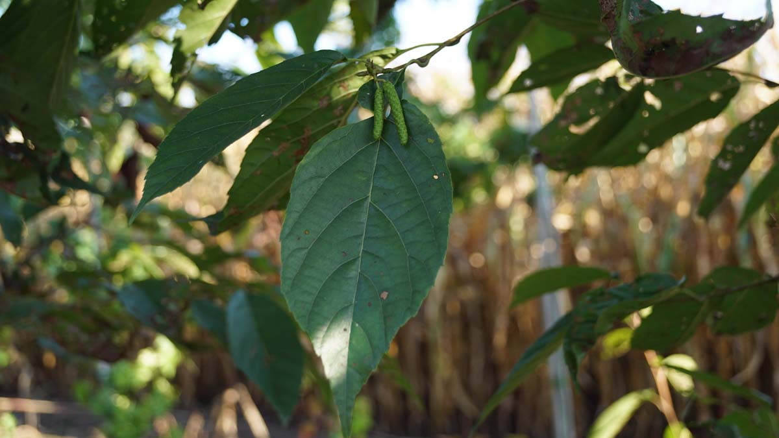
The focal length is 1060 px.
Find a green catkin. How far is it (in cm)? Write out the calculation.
Position in the image: (396, 112)
Opposite edges: (387, 82), (405, 144)
Size in the image = sqrt((405 - 387)^2 + (144 - 82)^2) = 65 px
Real size ≈ 2.3 cm
Distance from the camera = focal length * real size / size in the image = 1060 * 2.3 / 65 = 37.5 cm
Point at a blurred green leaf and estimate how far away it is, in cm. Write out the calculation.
Position in the image: (230, 120)
Opposite edges: (130, 218), (326, 50)
Size in the image = sqrt((326 - 130)^2 + (218 - 50)^2) = 258 px
Real size ≈ 9.1 cm
Distance from the camera = focal length * real size / size in the image = 1060 * 9.1 / 258 = 37.4 cm
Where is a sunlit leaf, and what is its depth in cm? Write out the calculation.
Position in the image: (363, 243)
Opposite edges: (344, 431), (405, 104)
Size in the image = sqrt((405 - 344)^2 + (431 - 104)^2) = 333 px
Real size ≈ 11.5 cm
Distance from the camera = focal length * real size / size in the image = 1060 * 11.5 / 333 = 36.6 cm
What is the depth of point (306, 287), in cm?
36.3
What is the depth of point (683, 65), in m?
0.360
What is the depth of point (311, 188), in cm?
36.7
